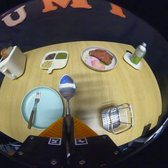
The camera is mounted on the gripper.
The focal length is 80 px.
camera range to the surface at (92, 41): 53.7 cm
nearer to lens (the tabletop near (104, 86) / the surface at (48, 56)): The tabletop near (104, 86)
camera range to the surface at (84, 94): 31.8 cm
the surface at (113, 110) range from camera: 27.5 cm
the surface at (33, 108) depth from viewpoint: 25.6 cm
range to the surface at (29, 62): 42.5 cm
